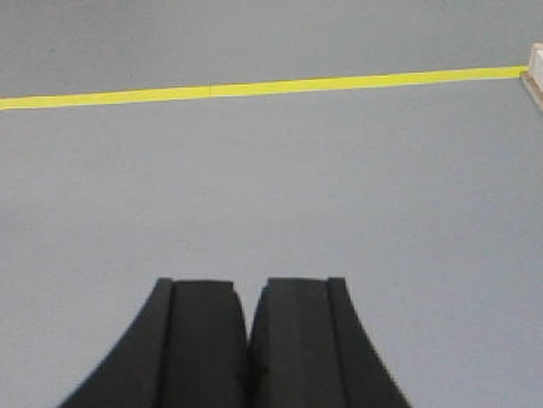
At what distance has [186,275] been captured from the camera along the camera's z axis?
1300mm

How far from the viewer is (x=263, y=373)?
4.23 inches

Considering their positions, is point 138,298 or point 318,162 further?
point 318,162

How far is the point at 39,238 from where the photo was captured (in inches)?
56.90

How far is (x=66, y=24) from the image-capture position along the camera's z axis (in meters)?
2.172

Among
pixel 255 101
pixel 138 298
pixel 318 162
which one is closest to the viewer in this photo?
pixel 138 298

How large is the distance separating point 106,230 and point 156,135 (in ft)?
1.044

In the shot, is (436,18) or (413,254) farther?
(436,18)

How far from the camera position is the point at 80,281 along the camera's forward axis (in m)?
1.353

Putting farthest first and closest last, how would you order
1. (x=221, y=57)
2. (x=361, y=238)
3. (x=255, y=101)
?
(x=221, y=57) → (x=255, y=101) → (x=361, y=238)

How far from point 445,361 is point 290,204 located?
45.1 centimetres

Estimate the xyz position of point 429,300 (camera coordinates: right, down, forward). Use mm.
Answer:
(267, 162, 1272)

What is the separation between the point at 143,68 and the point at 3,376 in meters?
0.976

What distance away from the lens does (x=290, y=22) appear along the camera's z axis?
2092mm

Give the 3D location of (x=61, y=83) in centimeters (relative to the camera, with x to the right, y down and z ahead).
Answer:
(-55.5, -31.8, 191.2)

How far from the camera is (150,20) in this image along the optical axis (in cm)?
215.5

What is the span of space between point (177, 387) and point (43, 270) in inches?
52.88

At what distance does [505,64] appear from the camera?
185.0 cm

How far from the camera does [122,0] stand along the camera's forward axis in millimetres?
2267

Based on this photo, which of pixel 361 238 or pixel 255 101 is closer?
pixel 361 238

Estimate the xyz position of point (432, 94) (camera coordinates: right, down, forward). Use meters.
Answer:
(0.382, -0.261, 1.738)

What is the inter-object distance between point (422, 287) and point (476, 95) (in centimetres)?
62.3

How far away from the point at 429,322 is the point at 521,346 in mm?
143
